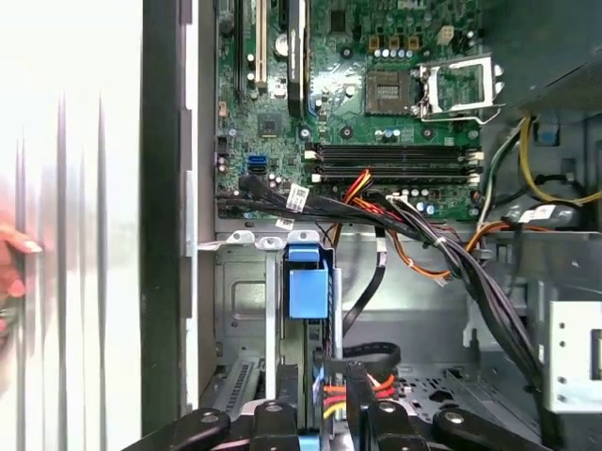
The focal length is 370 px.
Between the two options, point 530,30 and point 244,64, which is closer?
point 530,30

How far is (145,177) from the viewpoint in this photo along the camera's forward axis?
0.608 feet

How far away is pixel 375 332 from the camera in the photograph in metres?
0.361

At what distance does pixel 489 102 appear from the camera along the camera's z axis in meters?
0.320

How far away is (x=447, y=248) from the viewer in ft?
0.905

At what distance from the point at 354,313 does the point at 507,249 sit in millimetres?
134

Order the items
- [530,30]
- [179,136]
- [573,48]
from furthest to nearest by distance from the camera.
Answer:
[530,30], [573,48], [179,136]

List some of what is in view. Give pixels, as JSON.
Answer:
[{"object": "wire connector", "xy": [328, 367]}]

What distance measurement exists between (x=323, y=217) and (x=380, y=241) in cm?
5.4

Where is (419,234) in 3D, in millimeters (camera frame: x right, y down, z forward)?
(94, 4, 290)

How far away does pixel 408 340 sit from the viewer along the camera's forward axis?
0.362 m

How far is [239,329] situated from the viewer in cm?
35.4

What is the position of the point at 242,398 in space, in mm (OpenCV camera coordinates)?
(-41, 122, 268)

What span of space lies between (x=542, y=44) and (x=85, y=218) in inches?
16.30

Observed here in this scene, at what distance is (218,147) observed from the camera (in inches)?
13.22

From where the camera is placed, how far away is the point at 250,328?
0.355 m

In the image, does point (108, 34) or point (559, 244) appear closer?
point (559, 244)

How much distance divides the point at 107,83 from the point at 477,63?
1.133 ft
